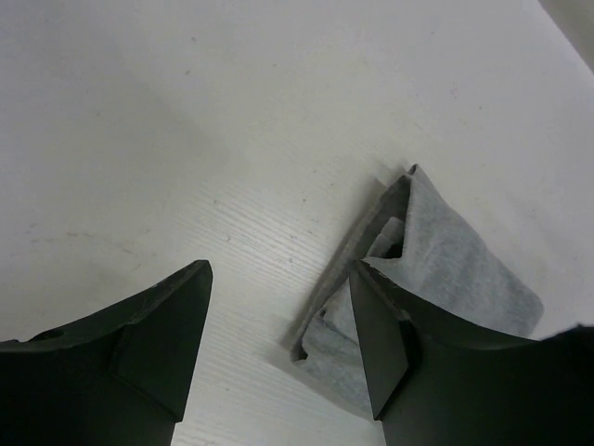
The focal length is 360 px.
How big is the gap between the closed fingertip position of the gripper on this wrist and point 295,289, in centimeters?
11.8

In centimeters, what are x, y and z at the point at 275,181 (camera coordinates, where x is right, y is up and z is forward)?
(-1.1, 3.4, 26.2)

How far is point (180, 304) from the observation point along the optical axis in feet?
0.365

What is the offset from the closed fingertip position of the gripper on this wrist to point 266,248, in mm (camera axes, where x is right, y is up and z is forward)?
(-12, 2, 106)

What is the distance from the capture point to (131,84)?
0.222 metres

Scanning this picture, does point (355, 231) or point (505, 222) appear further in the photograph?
point (505, 222)

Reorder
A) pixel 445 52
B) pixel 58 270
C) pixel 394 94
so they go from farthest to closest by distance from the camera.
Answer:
1. pixel 445 52
2. pixel 394 94
3. pixel 58 270

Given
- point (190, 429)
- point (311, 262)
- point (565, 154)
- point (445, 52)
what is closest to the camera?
point (190, 429)

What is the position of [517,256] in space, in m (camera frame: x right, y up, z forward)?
(0.247, -0.031, 0.390)

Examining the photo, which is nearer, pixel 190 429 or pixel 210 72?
pixel 190 429

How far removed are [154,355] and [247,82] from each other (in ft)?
0.706

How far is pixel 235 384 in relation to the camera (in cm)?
23.9

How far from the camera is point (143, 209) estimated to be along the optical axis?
0.721 feet

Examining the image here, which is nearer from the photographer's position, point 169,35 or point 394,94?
point 169,35

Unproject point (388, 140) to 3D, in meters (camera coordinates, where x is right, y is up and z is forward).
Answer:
(0.086, 0.076, 0.315)

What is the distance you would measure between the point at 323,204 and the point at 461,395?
0.228 metres

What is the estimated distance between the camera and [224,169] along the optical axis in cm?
24.5

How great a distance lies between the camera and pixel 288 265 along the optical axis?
0.263m

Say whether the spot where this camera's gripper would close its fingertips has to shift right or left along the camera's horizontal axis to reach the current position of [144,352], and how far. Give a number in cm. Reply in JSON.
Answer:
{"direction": "left", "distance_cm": 3.0}

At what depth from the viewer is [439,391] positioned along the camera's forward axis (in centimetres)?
6.2

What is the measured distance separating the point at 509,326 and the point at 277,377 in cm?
23.5

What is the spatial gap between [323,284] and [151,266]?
0.122m

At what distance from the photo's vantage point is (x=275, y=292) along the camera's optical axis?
0.841 feet

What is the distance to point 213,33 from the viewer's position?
24.9 cm

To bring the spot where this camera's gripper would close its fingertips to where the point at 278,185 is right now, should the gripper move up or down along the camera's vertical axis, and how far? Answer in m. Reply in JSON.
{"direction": "up", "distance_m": 0.048}

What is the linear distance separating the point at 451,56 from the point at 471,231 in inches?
7.42

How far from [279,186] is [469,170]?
0.702 ft
